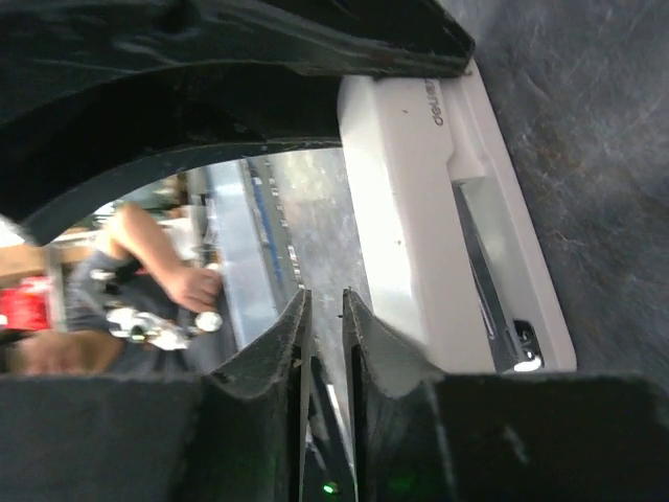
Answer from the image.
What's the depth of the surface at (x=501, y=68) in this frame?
About 0.114 m.
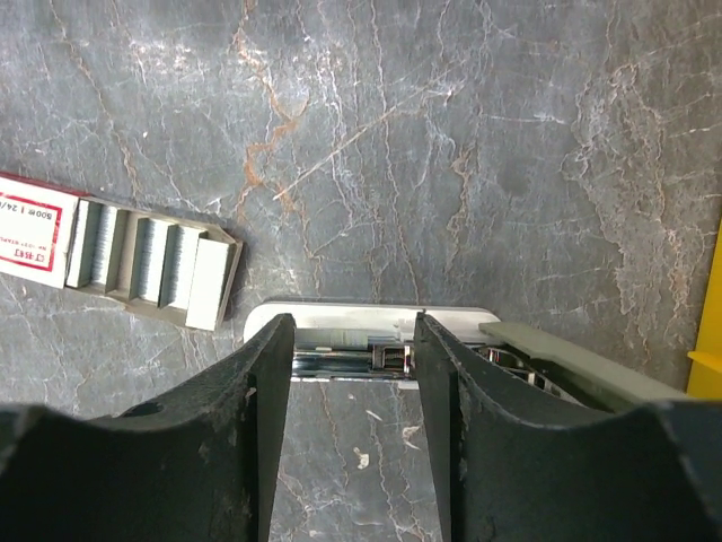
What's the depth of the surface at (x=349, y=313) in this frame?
About 0.174 m.
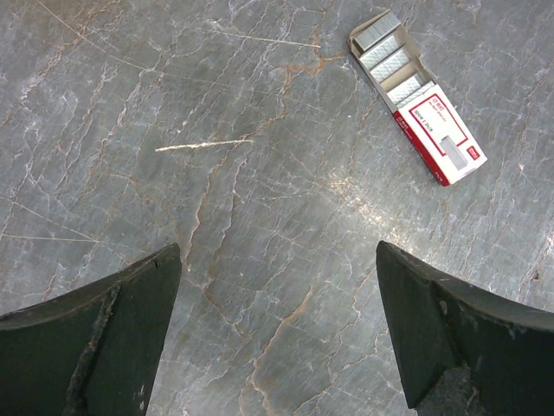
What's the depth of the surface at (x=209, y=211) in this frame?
About 0.243 m.
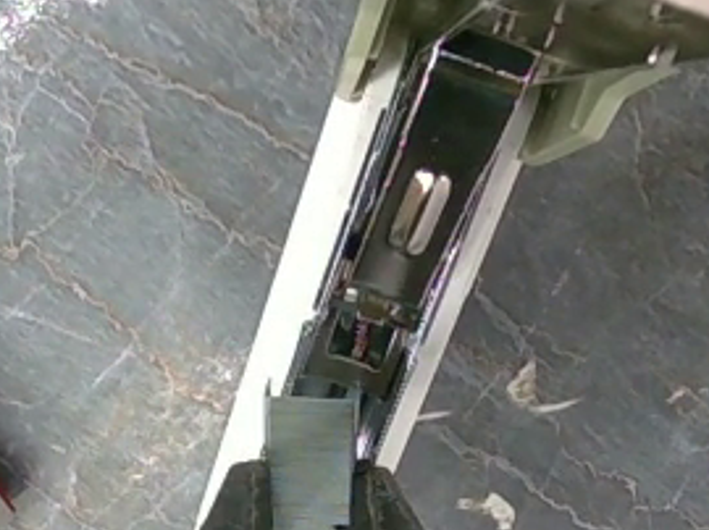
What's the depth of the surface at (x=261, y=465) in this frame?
About 0.142 m.
